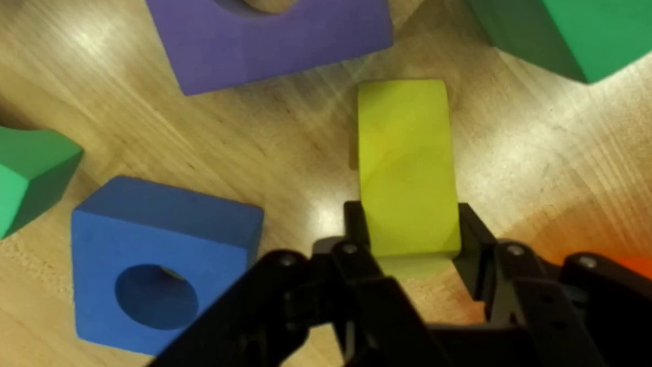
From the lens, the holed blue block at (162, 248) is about 7.0 inches away.
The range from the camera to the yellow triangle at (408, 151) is 6.4 inches.
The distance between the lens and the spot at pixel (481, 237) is 5.4 inches.
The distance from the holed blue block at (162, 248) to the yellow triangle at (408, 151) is 4.4 inches.
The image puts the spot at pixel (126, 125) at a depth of 7.7 inches.
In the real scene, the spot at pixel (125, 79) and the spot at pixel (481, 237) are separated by 6.5 inches, point to point.
